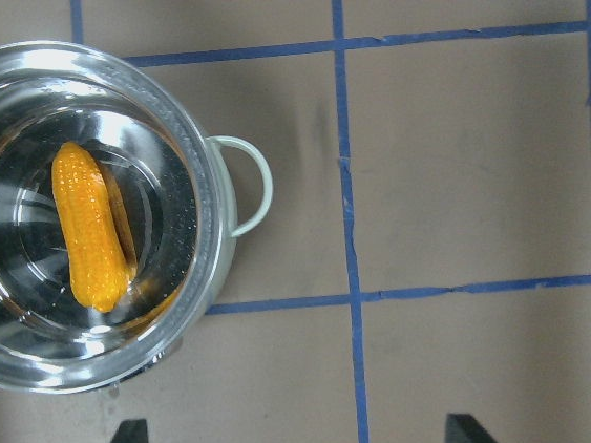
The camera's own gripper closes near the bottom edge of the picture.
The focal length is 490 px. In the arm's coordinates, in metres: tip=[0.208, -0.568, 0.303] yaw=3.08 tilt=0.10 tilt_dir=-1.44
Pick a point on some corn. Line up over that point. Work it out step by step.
Corn: at (100, 272)
Where the gripper would land: (277, 313)
Gap right in the image ≈ -0.139 m
Gap up in the image ≈ 0.046 m
Image right, in the arm's axes = (cos(yaw), sin(yaw)) = (cos(3.08), sin(3.08)) = (-0.998, 0.062)
Image up, in the arm's axes = (-sin(yaw), cos(yaw)) = (-0.062, -0.998)
Move = gap right · image right + gap up · image up = -0.139 · (-0.998, 0.062) + 0.046 · (-0.062, -0.998) = (0.136, -0.055) m
Target = tip + move = (0.208, -0.568) + (0.136, -0.055) = (0.344, -0.623) m
Distance to move = √(0.136² + (-0.055)²) = 0.147 m
Lined up already (within 0.02 m)? 0.147 ≥ 0.02, so no
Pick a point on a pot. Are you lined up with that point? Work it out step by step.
Pot: at (1, 315)
Where the gripper would land: (277, 313)
Gap right in the image ≈ -0.217 m
Gap up in the image ≈ 0.013 m
Image right, in the arm's axes = (cos(yaw), sin(yaw)) = (cos(3.08), sin(3.08)) = (-0.998, 0.062)
Image up, in the arm's axes = (-sin(yaw), cos(yaw)) = (-0.062, -0.998)
Move = gap right · image right + gap up · image up = -0.217 · (-0.998, 0.062) + 0.013 · (-0.062, -0.998) = (0.216, -0.026) m
Target = tip + move = (0.208, -0.568) + (0.216, -0.026) = (0.424, -0.594) m
Distance to move = √(0.216² + (-0.026)²) = 0.218 m
Lined up (within 0.02 m)? 0.218 ≥ 0.02, so no
